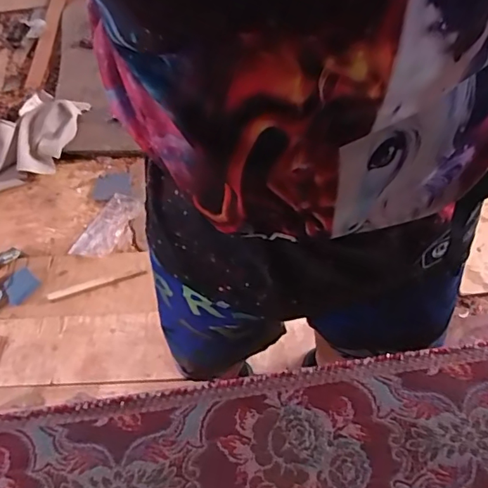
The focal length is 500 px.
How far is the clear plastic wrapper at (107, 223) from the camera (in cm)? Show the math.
Edge pixels: (136, 198), (88, 256)
Real span ≈ 21.5 cm
Span in pixels = √((136 - 88)² + (256 - 198)²) = 75 px
Depth = focal length · real span / span in pixels = 500 · 21.5 / 75 = 143.3 cm
